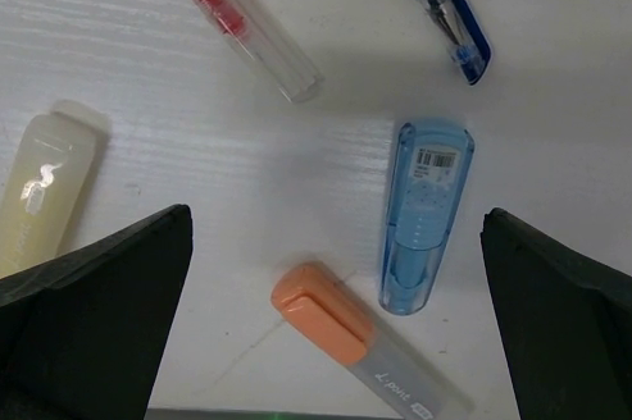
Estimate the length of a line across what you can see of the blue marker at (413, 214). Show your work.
Real size ~ 2.6 cm
Opposite edges: (386, 208), (453, 225)
Apparent size = sqrt((453 - 386)**2 + (225 - 208)**2) = 69 px
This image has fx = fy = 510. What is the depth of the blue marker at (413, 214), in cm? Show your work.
Depth = focal length * real size / apparent size = 510 * 2.6 / 69 = 19.2 cm
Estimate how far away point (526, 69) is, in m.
0.178
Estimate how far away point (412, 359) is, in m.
0.229
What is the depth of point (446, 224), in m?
0.190
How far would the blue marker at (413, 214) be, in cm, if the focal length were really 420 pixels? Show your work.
Depth = focal length * real size / apparent size = 420 * 2.6 / 69 = 15.8 cm
